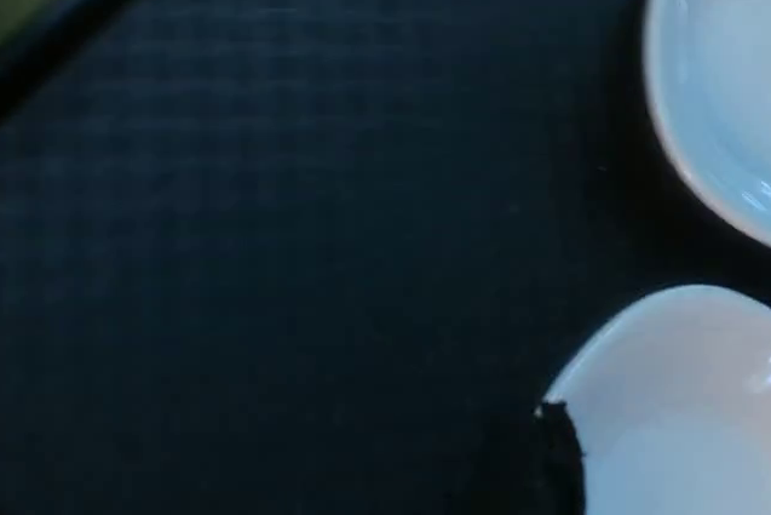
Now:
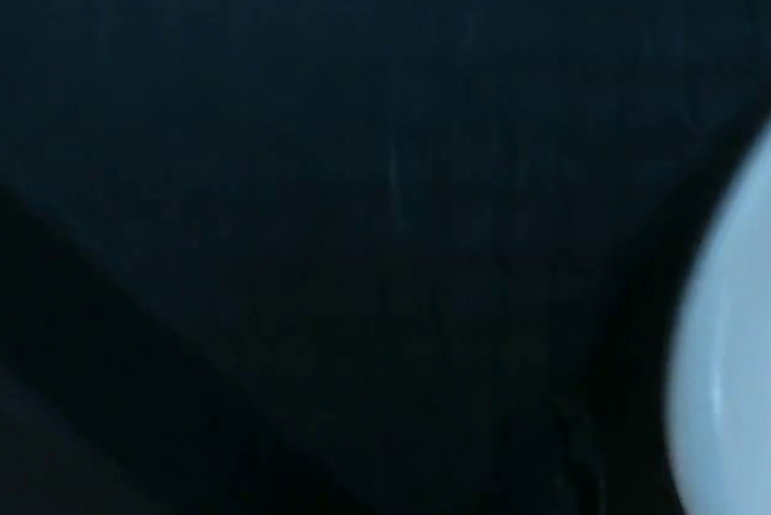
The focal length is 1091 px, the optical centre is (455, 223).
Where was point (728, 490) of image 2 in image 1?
out of view
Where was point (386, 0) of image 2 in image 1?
[280, 425]
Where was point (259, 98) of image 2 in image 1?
[207, 504]
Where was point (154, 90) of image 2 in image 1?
[138, 511]
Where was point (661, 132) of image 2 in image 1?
[470, 475]
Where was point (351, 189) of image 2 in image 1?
out of view
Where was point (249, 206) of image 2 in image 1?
out of view
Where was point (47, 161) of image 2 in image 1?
out of view
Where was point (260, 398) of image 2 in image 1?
out of view
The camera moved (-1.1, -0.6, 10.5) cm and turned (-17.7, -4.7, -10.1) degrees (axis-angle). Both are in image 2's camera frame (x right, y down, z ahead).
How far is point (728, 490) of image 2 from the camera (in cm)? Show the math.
Match in image 1: out of view, so can't triangulate
Depth by eye ≈ 17.0 cm
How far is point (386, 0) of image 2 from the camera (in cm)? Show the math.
Match in image 1: (280, 425)
Lens distortion: small
Without the rotation = (280, 425) rotated by (17.7, 4.7, 10.1) degrees = (369, 61)
Shift in y = 61 - 0 = 61 px
Pixels from centre = 61 - 223 = -162 px
Depth = (focal length × move down - pixels from centre × move ahead) / shift = (1091 × (-0.6) - (-162) × 10.5) / 61 = (-654.6 - (-1701)) / 61 = 1046.4 / 61 = 17.2 cm
